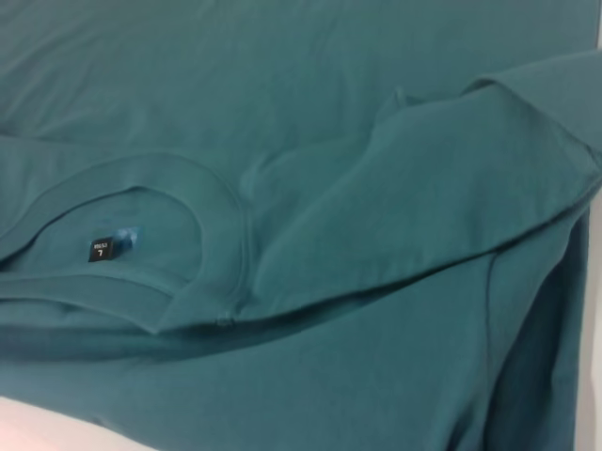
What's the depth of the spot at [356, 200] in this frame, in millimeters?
approx. 279 millimeters
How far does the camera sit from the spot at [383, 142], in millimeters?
approx. 293 millimeters
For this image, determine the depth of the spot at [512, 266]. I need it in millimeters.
approx. 233 millimeters
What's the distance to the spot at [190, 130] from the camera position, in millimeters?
approx. 358 millimeters
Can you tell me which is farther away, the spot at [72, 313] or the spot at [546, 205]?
the spot at [72, 313]
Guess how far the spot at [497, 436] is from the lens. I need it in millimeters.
approx. 209 millimeters
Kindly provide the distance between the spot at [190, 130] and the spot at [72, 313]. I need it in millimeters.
approx. 130 millimeters
